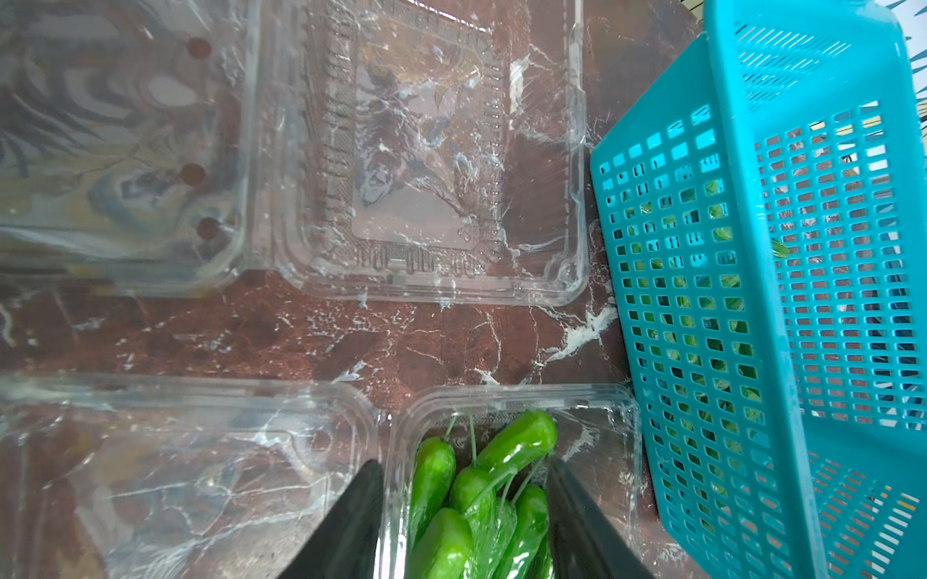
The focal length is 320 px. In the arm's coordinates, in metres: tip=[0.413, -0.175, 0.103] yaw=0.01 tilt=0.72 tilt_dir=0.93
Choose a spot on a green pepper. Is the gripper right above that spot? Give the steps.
Green pepper: pixel (439, 558)
Spot straight below the gripper: (387, 404)
Offset right in the image ~ 0.015 m
Offset up in the image ~ -0.058 m
Image right, in the arm's axes = (cos(yaw), sin(yaw)) = (cos(0.01), sin(0.01)) = (1.000, 0.010)
Image up, in the arm's axes = (-sin(yaw), cos(yaw)) = (-0.010, 1.000)
Move = offset right * image right + offset up * image up = 0.015 * (1.000, 0.010) + (-0.058) * (-0.010, 1.000) = (0.016, -0.058) m
Target = tip + move = (0.413, -0.175) + (0.016, -0.058) = (0.429, -0.233) m
Length of the move = sqrt(0.016**2 + (-0.058)**2) = 0.060 m
Lined up (within 0.02 m)? 0.060 >= 0.02, so no
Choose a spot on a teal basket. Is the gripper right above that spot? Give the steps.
Teal basket: pixel (767, 149)
Spot straight below the gripper: (387, 404)
Offset right in the image ~ 0.335 m
Offset up in the image ~ 0.183 m
Image right, in the arm's axes = (cos(yaw), sin(yaw)) = (cos(0.01), sin(0.01)) = (1.000, 0.010)
Image up, in the arm's axes = (-sin(yaw), cos(yaw)) = (-0.010, 1.000)
Move = offset right * image right + offset up * image up = 0.335 * (1.000, 0.010) + 0.183 * (-0.010, 1.000) = (0.333, 0.186) m
Target = tip + move = (0.413, -0.175) + (0.333, 0.186) = (0.746, 0.011) m
Length of the move = sqrt(0.333**2 + 0.186**2) = 0.381 m
Lined up (within 0.02 m)? 0.381 >= 0.02, so no
